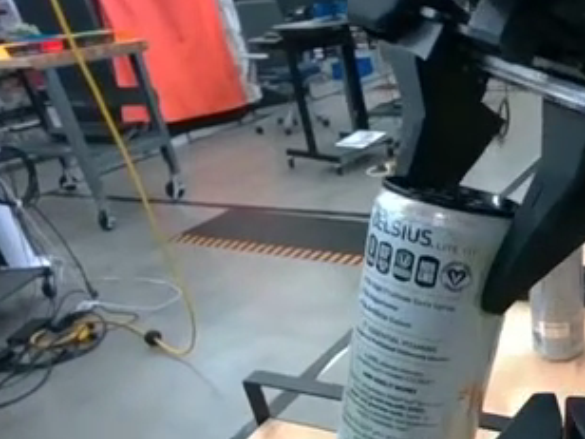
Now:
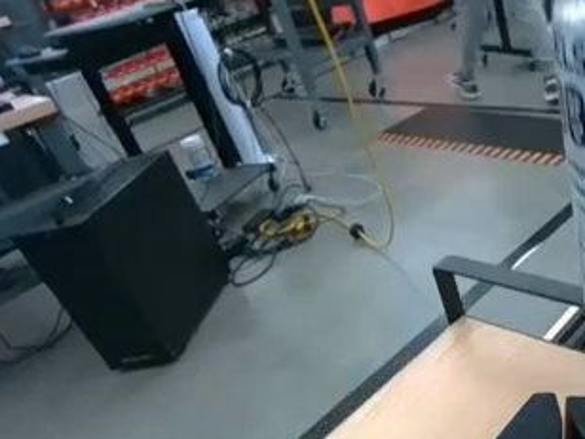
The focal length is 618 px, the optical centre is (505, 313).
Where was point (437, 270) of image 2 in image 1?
[246, 383]
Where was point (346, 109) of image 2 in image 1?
[139, 209]
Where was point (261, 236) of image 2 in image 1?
[31, 348]
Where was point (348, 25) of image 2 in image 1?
[141, 124]
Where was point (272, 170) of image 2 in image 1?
[48, 274]
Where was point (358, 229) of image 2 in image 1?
[154, 335]
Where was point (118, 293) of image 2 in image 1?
out of view
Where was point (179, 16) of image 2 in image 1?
out of view
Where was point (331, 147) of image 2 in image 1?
[121, 249]
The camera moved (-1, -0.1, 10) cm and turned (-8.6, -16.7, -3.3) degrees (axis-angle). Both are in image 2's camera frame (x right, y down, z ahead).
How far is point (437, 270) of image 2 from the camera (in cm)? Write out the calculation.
Same point in image 1: (246, 383)
Lens distortion: small
With the camera's turn undone = (246, 383) rotated by (8.6, 16.7, 3.3) degrees = (440, 279)
Disparity in y = 279 - 270 = 9 px, too small to triangulate
Depth by eye: about 27.7 cm
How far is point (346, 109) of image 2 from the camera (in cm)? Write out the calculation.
Same point in image 1: (139, 209)
Lens distortion: small
With the camera's turn undone = (139, 209) rotated by (8.6, 16.7, 3.3) degrees = (352, 113)
Disparity in x = 352 - 346 = 6 px, too small to triangulate
Depth by eye: about 407.3 cm
